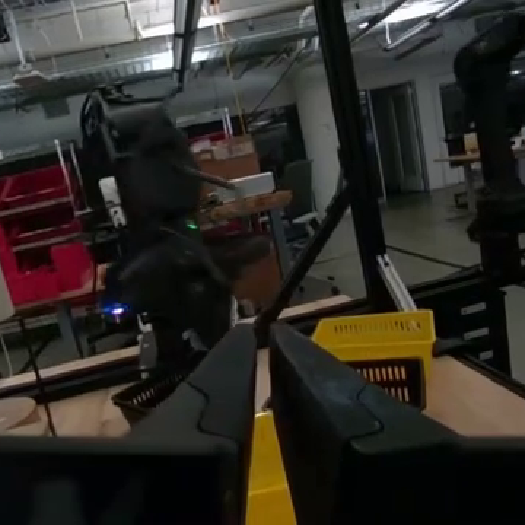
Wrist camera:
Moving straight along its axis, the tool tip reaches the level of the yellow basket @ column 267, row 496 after 23.9 centimeters.
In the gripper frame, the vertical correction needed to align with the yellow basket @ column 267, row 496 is 29.1 centimeters down.
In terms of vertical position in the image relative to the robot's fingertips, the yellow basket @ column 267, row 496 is further down.
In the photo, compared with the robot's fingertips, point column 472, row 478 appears lower.
